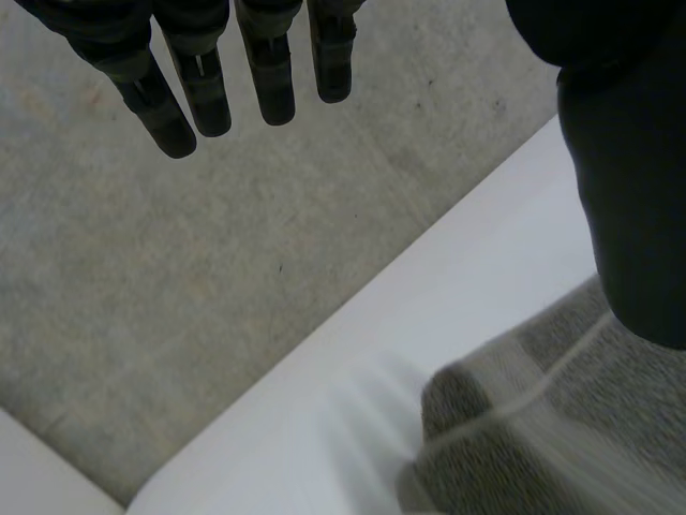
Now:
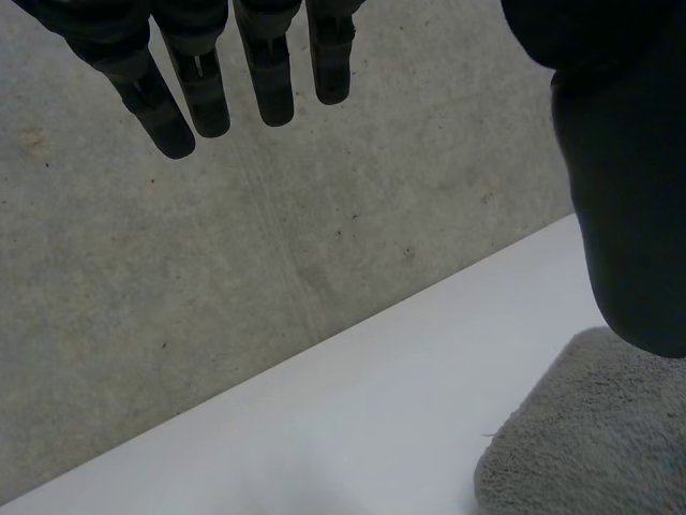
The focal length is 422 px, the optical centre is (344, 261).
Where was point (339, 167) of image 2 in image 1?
[399, 30]
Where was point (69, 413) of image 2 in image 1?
[218, 351]
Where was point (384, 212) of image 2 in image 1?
[461, 68]
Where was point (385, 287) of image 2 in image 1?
[482, 151]
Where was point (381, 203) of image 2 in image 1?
[455, 58]
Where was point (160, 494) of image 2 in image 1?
[334, 393]
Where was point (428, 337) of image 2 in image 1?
[558, 178]
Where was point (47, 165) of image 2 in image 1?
[114, 118]
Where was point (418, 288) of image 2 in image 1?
[518, 142]
